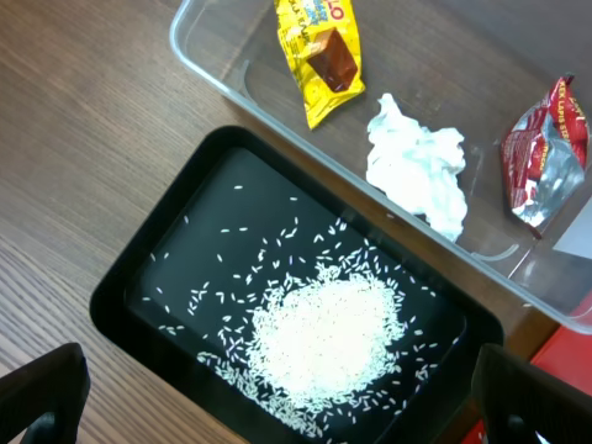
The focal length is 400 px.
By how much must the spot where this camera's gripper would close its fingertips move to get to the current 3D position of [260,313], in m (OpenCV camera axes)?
(-0.026, 0.043, 0.238)

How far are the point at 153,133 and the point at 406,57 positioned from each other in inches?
8.57

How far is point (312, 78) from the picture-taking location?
29.9 cm

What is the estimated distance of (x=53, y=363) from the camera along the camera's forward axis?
0.081 m

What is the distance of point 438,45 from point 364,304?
0.221m

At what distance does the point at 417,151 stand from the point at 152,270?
232mm

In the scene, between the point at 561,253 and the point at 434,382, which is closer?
the point at 561,253

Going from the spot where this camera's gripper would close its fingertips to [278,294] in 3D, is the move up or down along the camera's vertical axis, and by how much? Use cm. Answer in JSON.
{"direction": "down", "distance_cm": 2.6}

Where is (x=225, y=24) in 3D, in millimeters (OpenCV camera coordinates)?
(-59, -163, 327)

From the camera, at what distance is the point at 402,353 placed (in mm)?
335

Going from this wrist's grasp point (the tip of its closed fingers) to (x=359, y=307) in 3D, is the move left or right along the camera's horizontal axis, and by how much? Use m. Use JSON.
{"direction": "right", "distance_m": 0.056}

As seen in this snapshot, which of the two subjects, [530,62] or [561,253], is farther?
[530,62]

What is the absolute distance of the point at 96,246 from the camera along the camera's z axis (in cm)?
33.1

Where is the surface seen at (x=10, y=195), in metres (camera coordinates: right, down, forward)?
(-0.242, -0.022, 0.330)

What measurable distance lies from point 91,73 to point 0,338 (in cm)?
23.9

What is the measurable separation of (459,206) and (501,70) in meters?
0.126

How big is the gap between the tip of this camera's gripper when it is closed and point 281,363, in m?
0.254

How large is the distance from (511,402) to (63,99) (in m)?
0.370

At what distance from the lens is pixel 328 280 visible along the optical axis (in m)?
0.332

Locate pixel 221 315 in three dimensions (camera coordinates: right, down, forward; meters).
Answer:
(-0.063, 0.078, 0.333)

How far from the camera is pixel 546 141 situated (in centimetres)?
28.3

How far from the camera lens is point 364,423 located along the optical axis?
33.8 centimetres

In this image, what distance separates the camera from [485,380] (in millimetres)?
91

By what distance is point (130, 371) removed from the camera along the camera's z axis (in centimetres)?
33.5
